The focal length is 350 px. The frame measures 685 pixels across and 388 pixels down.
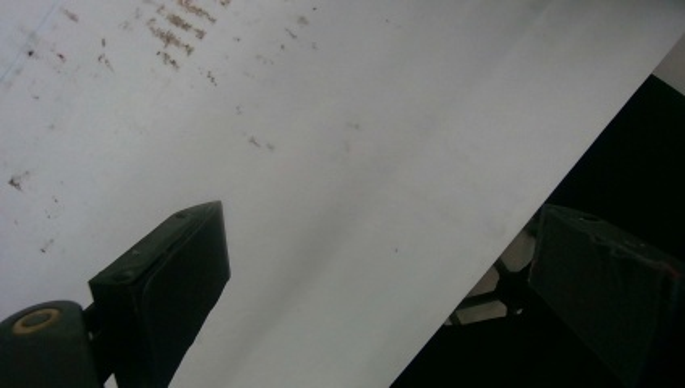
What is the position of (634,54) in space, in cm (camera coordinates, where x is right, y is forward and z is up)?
(18.0, 21.5, 8.7)

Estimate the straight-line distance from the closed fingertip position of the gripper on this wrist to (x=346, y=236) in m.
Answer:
0.11

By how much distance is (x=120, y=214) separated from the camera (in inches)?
8.32

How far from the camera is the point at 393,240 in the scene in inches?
8.61

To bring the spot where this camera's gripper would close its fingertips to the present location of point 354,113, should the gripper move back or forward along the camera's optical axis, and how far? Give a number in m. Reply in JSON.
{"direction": "forward", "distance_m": 0.098}

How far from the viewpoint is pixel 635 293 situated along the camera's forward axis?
2.51 inches

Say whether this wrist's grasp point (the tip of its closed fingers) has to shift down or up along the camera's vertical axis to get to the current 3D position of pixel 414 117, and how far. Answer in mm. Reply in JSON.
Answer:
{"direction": "up", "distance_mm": 54}

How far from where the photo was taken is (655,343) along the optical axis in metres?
0.06

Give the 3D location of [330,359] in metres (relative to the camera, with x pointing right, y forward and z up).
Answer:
(-0.008, 0.224, -0.106)

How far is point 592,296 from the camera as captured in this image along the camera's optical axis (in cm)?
7.4

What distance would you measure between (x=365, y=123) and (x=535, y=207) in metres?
0.12

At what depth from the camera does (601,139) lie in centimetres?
27.4

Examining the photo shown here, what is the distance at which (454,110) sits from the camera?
0.21 meters

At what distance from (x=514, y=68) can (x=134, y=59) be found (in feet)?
0.74

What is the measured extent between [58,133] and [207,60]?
98 mm

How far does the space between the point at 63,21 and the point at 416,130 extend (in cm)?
21.5

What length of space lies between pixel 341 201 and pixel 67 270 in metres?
0.17

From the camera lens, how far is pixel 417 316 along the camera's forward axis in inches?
8.80

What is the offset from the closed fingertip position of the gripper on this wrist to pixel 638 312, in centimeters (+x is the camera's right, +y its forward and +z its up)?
(4.4, -5.0, -1.4)

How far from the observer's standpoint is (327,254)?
0.715ft

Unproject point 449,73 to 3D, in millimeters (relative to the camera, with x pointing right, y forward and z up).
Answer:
(65, 212, 73)

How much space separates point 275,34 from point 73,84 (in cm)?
12.2
